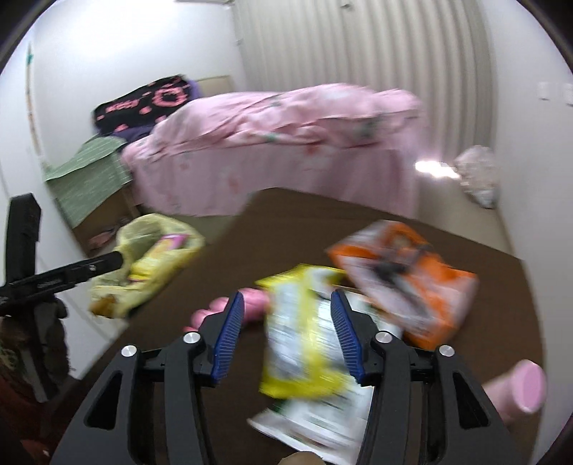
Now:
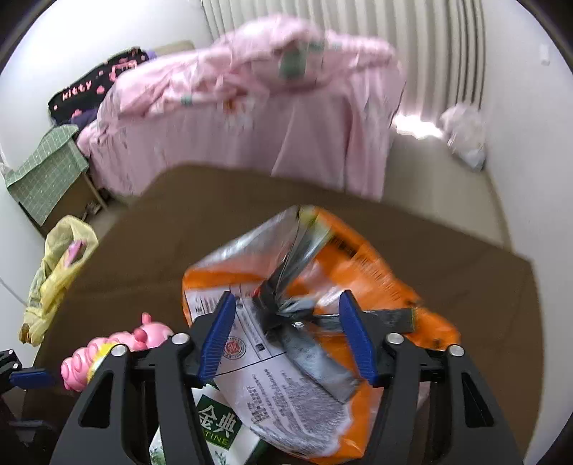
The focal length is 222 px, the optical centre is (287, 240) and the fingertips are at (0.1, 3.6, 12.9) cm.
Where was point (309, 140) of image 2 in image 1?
[368, 181]
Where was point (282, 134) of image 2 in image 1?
[348, 176]
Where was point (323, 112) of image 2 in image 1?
[380, 161]
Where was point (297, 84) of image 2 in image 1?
[366, 142]
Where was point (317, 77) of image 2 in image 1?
[378, 137]
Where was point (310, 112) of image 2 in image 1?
[370, 161]
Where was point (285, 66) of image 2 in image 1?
[360, 129]
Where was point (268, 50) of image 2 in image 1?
[353, 117]
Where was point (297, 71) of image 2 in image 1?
[368, 133]
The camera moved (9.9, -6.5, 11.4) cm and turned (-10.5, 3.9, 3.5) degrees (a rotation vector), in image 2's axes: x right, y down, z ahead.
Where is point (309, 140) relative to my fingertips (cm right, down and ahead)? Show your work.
Match in image 1: (368, 181)
Lens distortion: too large to triangulate
Depth ≈ 29.4 cm
Right of the camera ≈ 3.3 cm
Down from the camera ≈ -14.4 cm
Offset = (right, down, depth) - fingertips = (3.3, -14.4, 29.4) - (0.1, 3.6, 12.9) = (3.2, -18.0, 16.5) cm
Between the fingers? no
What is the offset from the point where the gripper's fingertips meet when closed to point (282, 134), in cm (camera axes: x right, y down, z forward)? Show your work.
Match in image 1: (348, 176)
Lens distortion: too large to triangulate
Depth ≈ 30.2 cm
Right of the camera ≈ -0.8 cm
Down from the camera ≈ -15.8 cm
Offset = (right, down, depth) - fingertips = (-0.8, -15.8, 30.2) - (0.1, 3.6, 12.9) = (-0.9, -19.4, 17.3) cm
Between the fingers? no
